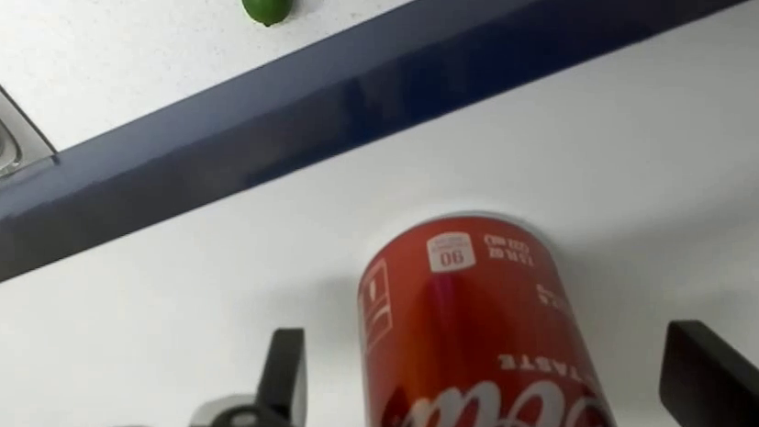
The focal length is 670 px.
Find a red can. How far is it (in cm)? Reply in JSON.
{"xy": [488, 412], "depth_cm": 13.4}
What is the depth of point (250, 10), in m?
0.742
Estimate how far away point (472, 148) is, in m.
0.166
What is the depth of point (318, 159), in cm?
16.8
